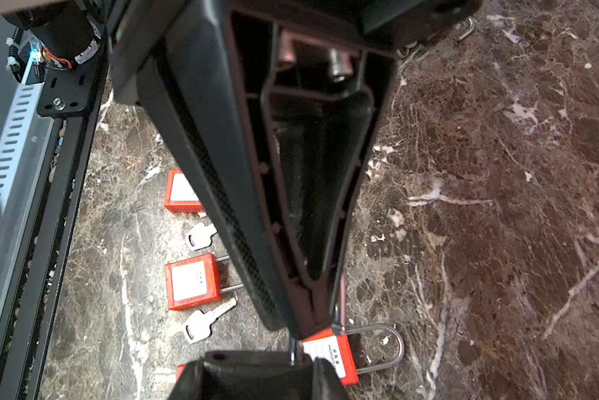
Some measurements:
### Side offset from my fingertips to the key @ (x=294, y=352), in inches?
Close to 0.5 inches right.

